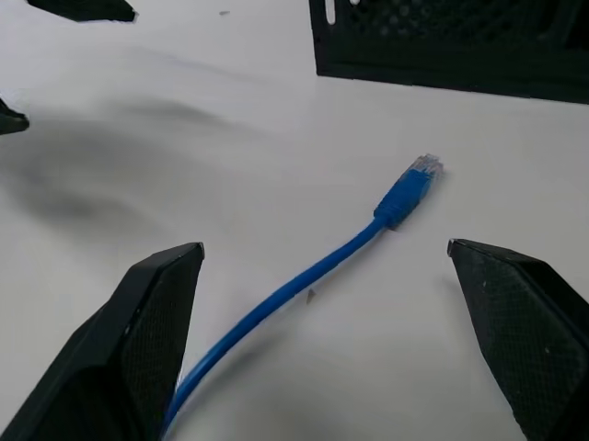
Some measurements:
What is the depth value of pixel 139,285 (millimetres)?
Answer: approximately 70 millimetres
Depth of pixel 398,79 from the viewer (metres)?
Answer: approximately 0.224 metres
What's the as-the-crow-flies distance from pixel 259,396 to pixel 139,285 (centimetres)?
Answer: approximately 6.2 centimetres
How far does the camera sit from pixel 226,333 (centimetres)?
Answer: approximately 11.9 centimetres
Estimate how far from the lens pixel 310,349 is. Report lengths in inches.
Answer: approximately 4.7 inches
